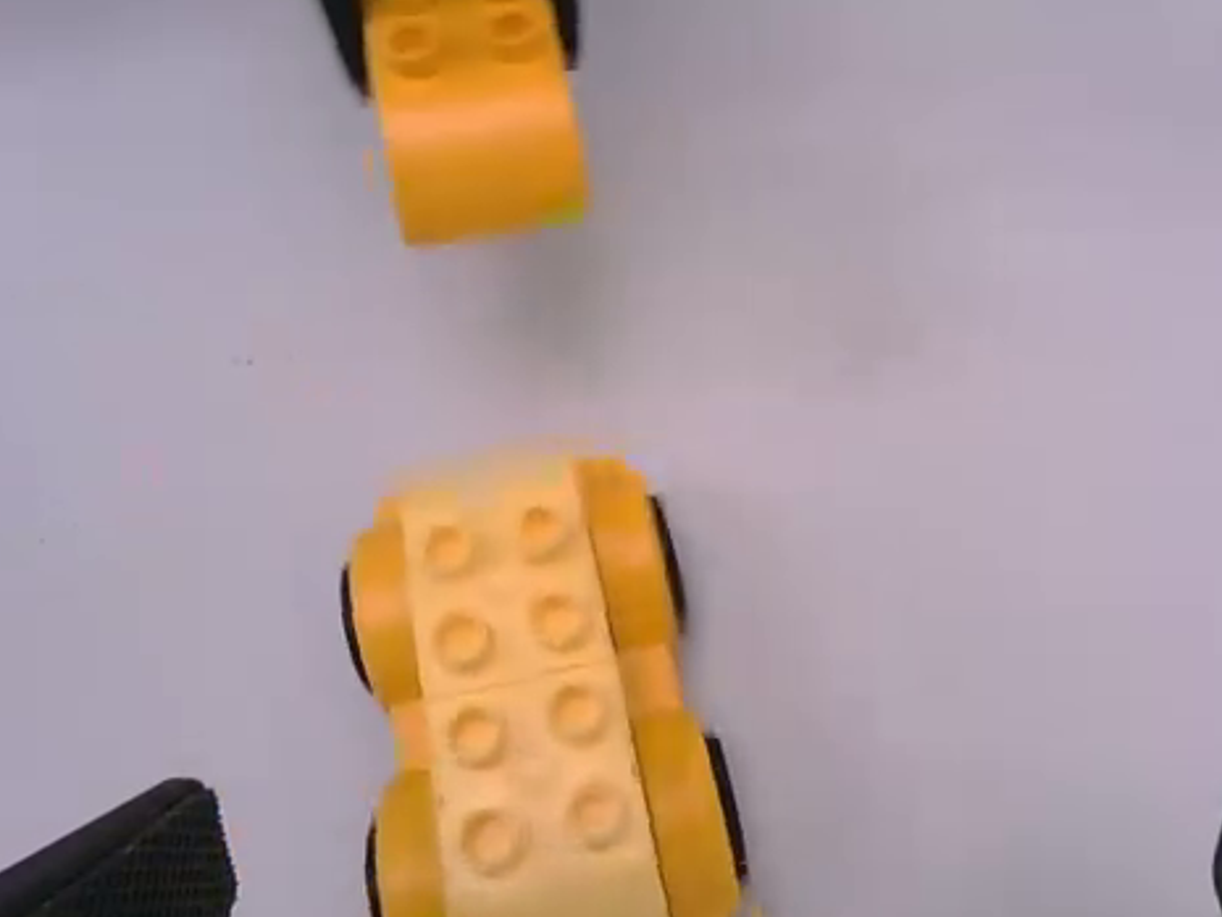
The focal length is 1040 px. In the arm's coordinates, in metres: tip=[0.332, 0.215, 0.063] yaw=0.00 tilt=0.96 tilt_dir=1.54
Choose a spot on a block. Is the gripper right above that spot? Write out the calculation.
Block: at (474, 101)
Spot straight below the gripper: (707, 911)
Gap right in the image ≈ -0.039 m
Gap up in the image ≈ 0.117 m
Image right, in the arm's axes = (cos(yaw), sin(yaw)) = (cos(0.00), sin(0.00)) = (1.000, 0.000)
Image up, in the arm's axes = (-sin(yaw), cos(yaw)) = (0.000, 1.000)
Move = gap right × image right + gap up × image up = -0.039 × (1.000, 0.000) + 0.117 × (0.000, 1.000) = (-0.039, 0.117) m
New position = tip + move = (0.332, 0.215) + (-0.039, 0.117) = (0.293, 0.332) m
Distance to move = √((-0.039)² + 0.117²) = 0.123 m
Lined up (within 0.02 m)? 0.123 ≥ 0.02, so no
